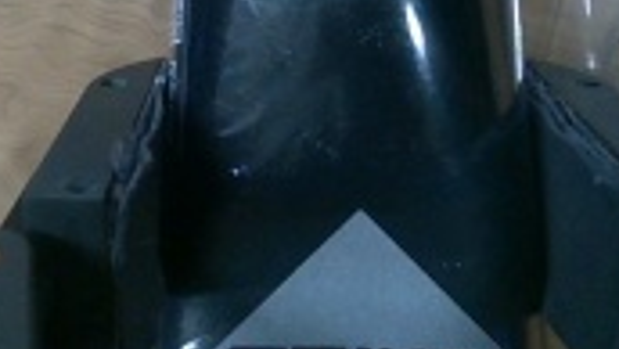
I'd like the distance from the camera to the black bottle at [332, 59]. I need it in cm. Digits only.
8.2
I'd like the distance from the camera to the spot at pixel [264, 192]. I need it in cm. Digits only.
8.2
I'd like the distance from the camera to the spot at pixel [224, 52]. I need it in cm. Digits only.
8.4
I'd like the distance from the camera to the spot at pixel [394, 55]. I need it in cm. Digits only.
8.2
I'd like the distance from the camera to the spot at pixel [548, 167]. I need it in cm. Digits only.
8.7
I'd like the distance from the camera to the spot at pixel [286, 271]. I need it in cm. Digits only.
8.1
